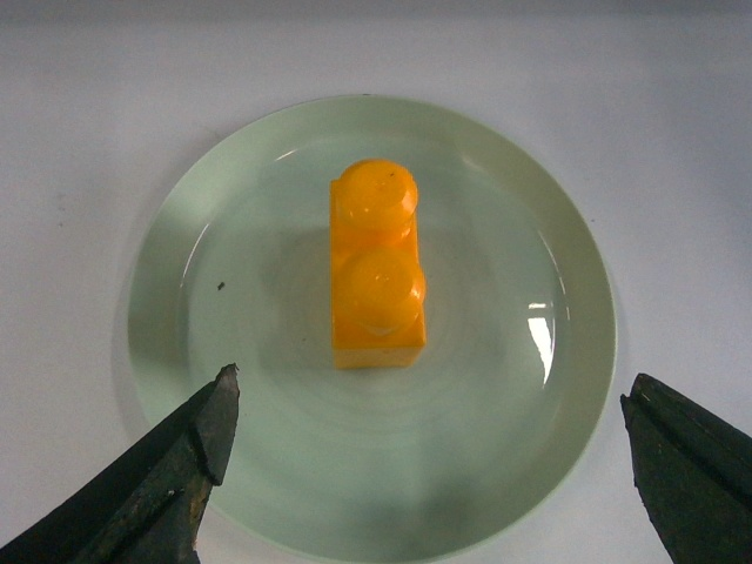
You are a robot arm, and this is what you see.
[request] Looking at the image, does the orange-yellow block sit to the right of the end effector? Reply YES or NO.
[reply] NO.
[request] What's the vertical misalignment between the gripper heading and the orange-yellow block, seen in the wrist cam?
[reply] Moving 0.4 cm up aligns it.
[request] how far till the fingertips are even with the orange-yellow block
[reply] The orange-yellow block: 5.4 cm.
